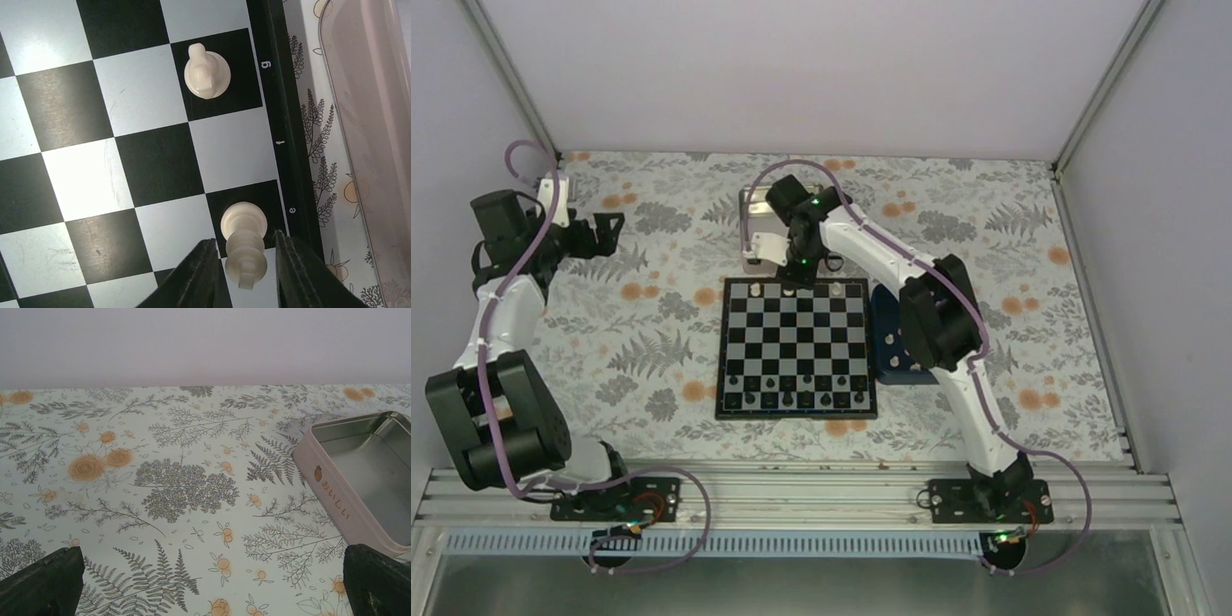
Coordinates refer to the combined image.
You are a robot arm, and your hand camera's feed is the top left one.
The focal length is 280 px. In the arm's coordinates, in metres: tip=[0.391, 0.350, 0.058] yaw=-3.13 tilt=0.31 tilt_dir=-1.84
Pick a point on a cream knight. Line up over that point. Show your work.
Cream knight: at (207, 72)
Spot straight below the gripper: (252, 253)
Gap right in the image ~ -0.013 m
Gap up in the image ~ 0.060 m
Image right, in the arm's axes = (cos(yaw), sin(yaw)) = (cos(-3.13), sin(-3.13)) = (-1.000, -0.012)
Image up, in the arm's axes = (-sin(yaw), cos(yaw)) = (0.012, -1.000)
Move = gap right * image right + gap up * image up = -0.013 * (-1.000, -0.012) + 0.060 * (0.012, -1.000) = (0.014, -0.060) m
Goal = tip + move = (0.391, 0.350) + (0.014, -0.060) = (0.405, 0.290) m
Length of the move = sqrt(0.014**2 + (-0.060)**2) = 0.062 m
Lined up already (within 0.02 m)? 0.062 >= 0.02, so no
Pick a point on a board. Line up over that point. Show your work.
Board: at (88, 185)
Spot straight below the gripper: (252, 253)
Gap right in the image ~ -0.069 m
Gap up in the image ~ 0.018 m
Image right, in the arm's axes = (cos(yaw), sin(yaw)) = (cos(-3.13), sin(-3.13)) = (-1.000, -0.012)
Image up, in the arm's axes = (-sin(yaw), cos(yaw)) = (0.012, -1.000)
Move = gap right * image right + gap up * image up = -0.069 * (-1.000, -0.012) + 0.018 * (0.012, -1.000) = (0.069, -0.017) m
Goal = tip + move = (0.391, 0.350) + (0.069, -0.017) = (0.460, 0.333) m
Length of the move = sqrt(0.069**2 + (-0.017)**2) = 0.071 m
Lined up already (within 0.02 m)? 0.071 >= 0.02, so no
